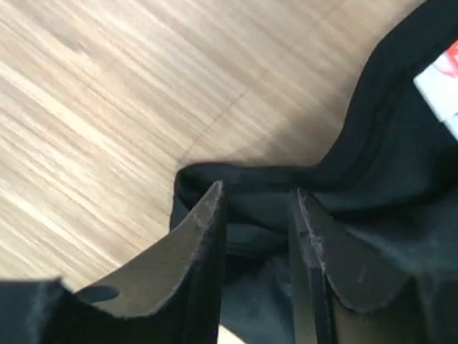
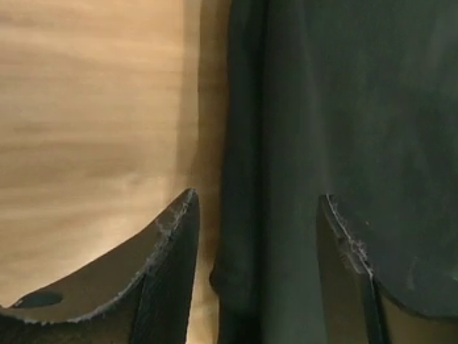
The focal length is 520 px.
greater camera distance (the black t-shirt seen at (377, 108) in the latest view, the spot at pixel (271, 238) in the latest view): the black t-shirt seen at (377, 108) in the latest view
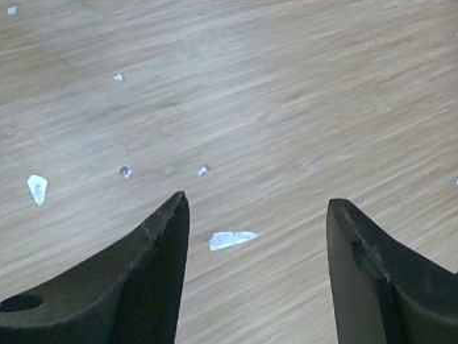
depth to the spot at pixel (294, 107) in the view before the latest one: 19.2 centimeters
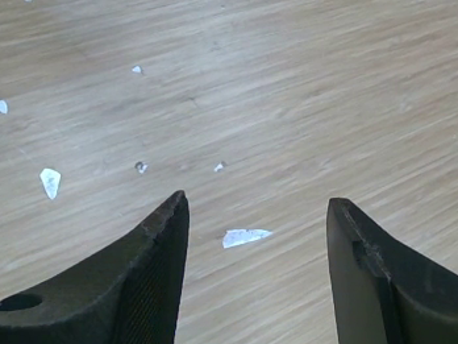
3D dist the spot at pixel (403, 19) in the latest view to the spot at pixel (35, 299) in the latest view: 31.9 centimeters
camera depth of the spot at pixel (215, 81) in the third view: 30.6 centimeters
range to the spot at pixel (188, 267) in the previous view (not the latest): 33.6 centimeters
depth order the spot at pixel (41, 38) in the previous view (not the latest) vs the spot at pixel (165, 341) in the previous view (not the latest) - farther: the spot at pixel (41, 38) in the previous view (not the latest)
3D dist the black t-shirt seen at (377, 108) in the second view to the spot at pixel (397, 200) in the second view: 4.7 centimeters
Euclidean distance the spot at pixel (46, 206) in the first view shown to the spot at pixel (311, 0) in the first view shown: 13.5 centimeters
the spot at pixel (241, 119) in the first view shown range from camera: 16.3 centimeters
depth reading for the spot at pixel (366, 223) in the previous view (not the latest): 11.8 centimeters
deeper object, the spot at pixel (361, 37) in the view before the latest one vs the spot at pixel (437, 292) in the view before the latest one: the spot at pixel (361, 37) in the view before the latest one
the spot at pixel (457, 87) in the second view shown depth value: 27.5 centimeters
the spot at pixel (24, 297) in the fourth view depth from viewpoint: 8.1 centimeters
